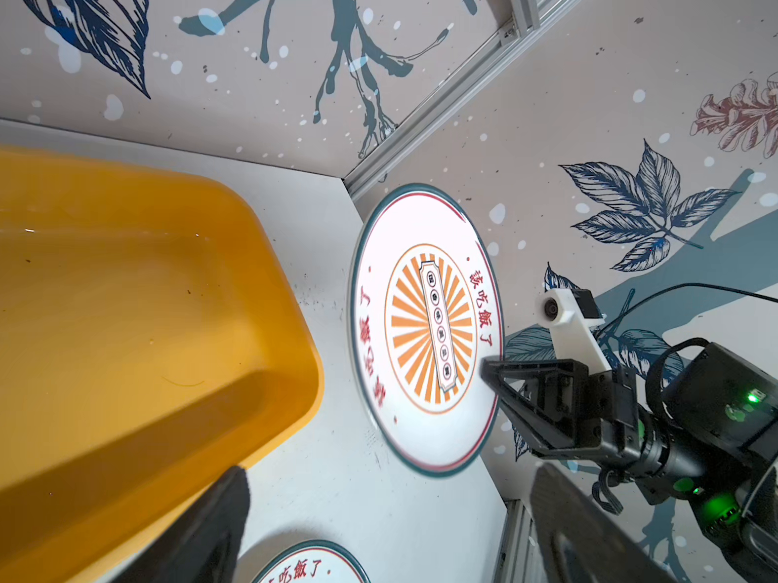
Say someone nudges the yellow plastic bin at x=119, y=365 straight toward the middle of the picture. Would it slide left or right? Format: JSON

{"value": "right"}

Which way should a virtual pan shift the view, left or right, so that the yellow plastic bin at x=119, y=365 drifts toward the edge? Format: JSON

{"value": "right"}

